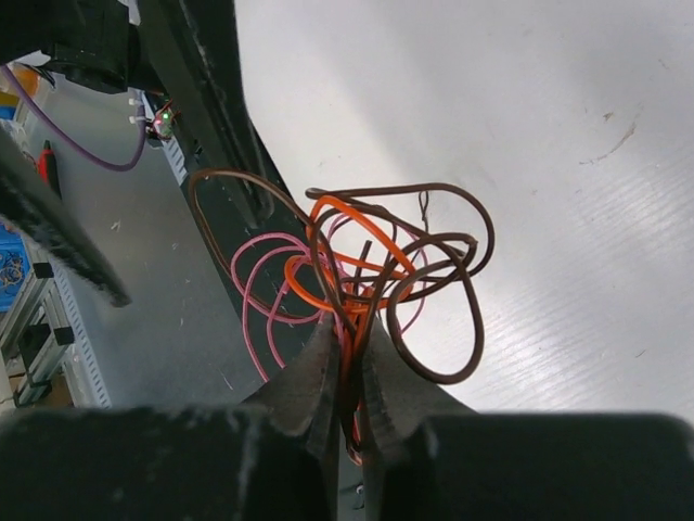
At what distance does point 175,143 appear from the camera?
54.7 centimetres

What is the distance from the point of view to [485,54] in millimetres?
320

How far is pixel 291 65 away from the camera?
0.429 meters

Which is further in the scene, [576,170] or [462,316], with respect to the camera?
[462,316]

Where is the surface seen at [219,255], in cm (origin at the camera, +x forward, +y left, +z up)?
(49.2, 13.3, 0.5)

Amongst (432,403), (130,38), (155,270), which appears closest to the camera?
(432,403)

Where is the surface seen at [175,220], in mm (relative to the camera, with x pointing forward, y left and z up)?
(556, 203, 47)

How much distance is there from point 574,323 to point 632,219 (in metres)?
0.072

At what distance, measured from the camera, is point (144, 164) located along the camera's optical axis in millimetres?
590

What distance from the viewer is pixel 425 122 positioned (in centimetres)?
35.0

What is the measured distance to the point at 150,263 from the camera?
1.954 feet

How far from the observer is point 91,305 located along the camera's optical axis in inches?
27.68

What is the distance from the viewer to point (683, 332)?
25.7 centimetres

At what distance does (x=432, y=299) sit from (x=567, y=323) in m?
0.097

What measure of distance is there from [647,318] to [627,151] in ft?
0.324

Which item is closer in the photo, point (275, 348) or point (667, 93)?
point (667, 93)

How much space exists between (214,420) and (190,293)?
53.8 centimetres

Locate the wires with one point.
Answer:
[372,250]
